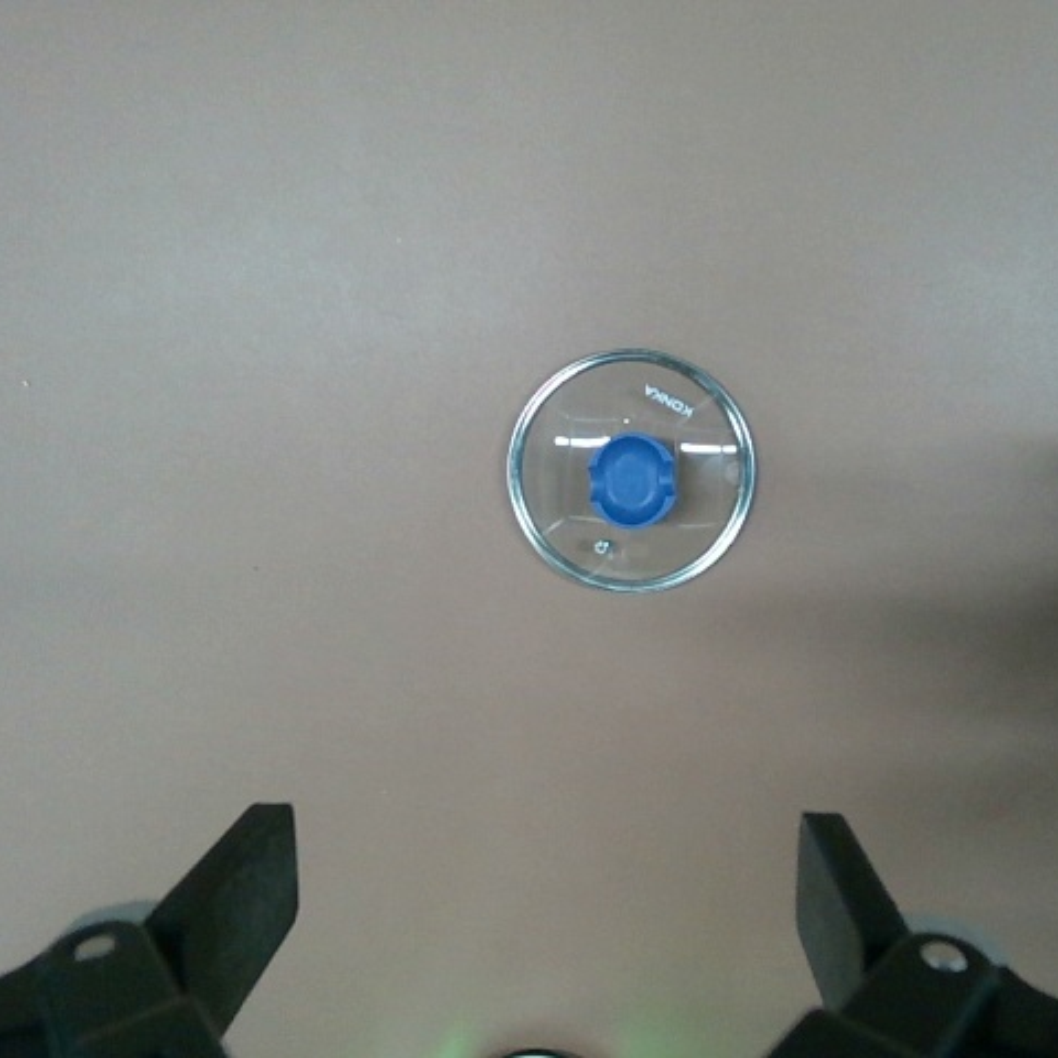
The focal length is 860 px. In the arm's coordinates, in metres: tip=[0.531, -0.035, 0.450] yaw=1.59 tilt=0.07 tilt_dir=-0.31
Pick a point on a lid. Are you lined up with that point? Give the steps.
Lid: pixel (631, 461)
Going straight down, the gripper lands at: (602, 527)
Error right in the picture ≈ 0.021 m
Error up in the picture ≈ 0.051 m
Picture right, in the arm's axes = (cos(yaw), sin(yaw)) = (cos(1.59), sin(1.59)) = (-0.019, 1.000)
Picture up, in the arm's axes = (-sin(yaw), cos(yaw)) = (-1.000, -0.019)
Move = error right · picture right + error up · picture up = 0.021 · (-0.019, 1.000) + 0.051 · (-1.000, -0.019) = (-0.051, 0.020) m
Goal = tip + move = (0.531, -0.035) + (-0.051, 0.020) = (0.480, -0.015) m
Distance to move = √((-0.051)² + 0.020²) = 0.055 m
Lined up (within 0.02 m)? 0.055 ≥ 0.02, so no
